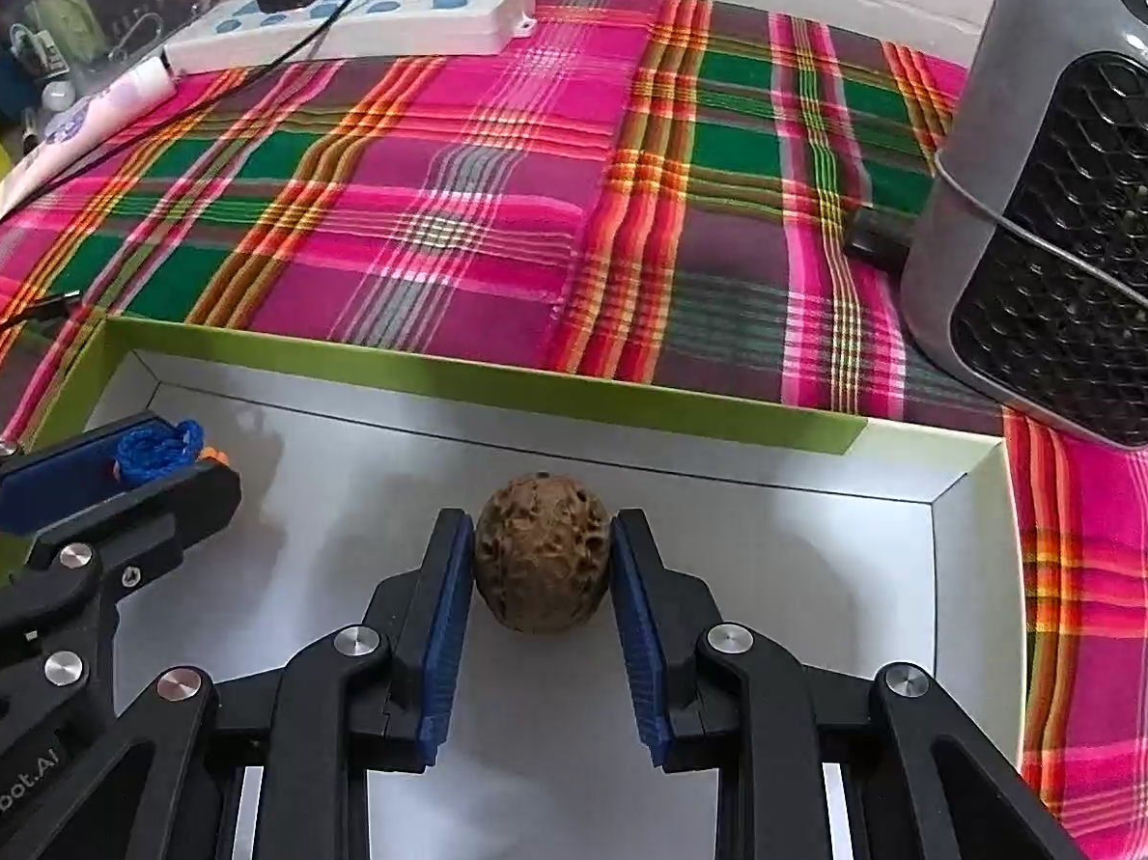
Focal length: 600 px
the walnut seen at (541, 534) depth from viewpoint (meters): 0.102
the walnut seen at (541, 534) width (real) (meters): 0.025
